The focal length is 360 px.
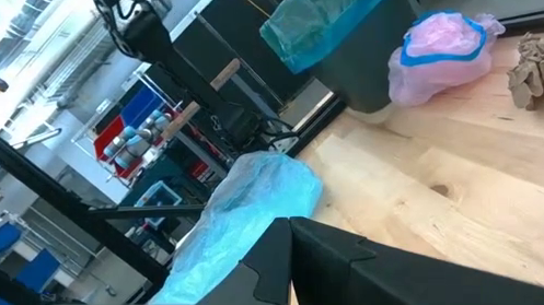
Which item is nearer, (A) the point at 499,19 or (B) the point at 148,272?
(A) the point at 499,19

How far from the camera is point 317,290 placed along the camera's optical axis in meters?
0.080

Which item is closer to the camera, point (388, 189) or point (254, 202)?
point (388, 189)

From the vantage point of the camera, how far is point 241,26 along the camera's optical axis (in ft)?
14.311

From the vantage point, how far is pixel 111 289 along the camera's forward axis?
4.420 meters

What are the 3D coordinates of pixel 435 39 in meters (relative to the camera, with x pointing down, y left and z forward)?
(-0.137, -0.198, 0.447)

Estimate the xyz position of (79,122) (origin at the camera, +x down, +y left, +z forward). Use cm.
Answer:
(-41.5, 271.1, 486.7)

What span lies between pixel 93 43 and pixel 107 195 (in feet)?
6.836

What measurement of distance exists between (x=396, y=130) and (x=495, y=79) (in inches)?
5.23

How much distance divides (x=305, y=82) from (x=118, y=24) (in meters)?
4.614

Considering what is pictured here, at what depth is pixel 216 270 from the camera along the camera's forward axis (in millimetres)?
555

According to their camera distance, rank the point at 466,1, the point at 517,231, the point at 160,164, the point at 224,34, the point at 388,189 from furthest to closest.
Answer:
the point at 224,34 > the point at 466,1 > the point at 160,164 > the point at 388,189 > the point at 517,231

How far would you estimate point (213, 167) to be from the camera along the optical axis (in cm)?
282.6

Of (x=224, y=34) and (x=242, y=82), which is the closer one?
(x=242, y=82)

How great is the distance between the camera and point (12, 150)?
697mm

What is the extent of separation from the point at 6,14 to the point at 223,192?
4102 mm

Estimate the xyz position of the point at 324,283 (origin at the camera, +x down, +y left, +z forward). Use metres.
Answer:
(0.028, -0.011, 0.076)

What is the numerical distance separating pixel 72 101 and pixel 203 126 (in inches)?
115.43

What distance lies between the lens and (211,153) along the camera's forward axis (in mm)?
2866

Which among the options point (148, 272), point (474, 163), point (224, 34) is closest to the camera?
point (474, 163)

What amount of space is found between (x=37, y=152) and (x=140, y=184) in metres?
3.025

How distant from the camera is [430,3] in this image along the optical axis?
371.5 cm

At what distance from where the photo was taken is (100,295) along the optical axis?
448.1 centimetres
